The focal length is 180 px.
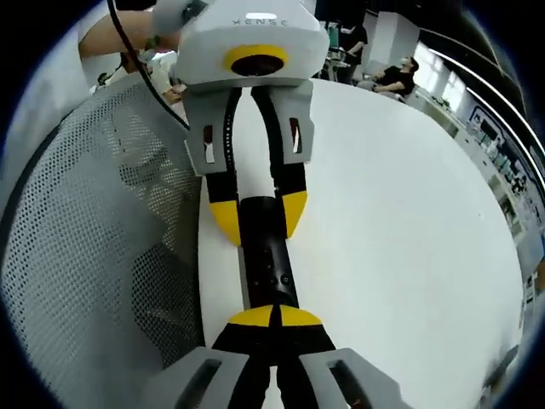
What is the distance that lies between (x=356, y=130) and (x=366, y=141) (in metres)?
0.036

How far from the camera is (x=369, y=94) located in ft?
1.769

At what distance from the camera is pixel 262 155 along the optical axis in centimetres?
23.7

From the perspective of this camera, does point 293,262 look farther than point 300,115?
Yes

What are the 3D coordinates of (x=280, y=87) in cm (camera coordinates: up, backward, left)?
(9.2, -10.2, -0.5)

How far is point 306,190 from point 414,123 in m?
0.675

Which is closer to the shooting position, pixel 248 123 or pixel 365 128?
pixel 248 123

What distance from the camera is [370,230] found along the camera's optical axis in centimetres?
18.5

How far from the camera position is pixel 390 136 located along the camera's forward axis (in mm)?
326

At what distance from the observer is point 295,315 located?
9.1 centimetres

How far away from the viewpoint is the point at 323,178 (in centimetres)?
22.2

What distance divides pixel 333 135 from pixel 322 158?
81 mm

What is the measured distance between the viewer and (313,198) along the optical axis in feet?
0.666

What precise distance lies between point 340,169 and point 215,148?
0.581 ft

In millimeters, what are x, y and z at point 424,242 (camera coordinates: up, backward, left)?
(-33, -180, -205)

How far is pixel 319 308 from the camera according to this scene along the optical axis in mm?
139

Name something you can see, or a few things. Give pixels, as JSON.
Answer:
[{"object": "mesh chair", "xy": [94, 231]}]

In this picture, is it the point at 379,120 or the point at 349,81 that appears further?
the point at 349,81
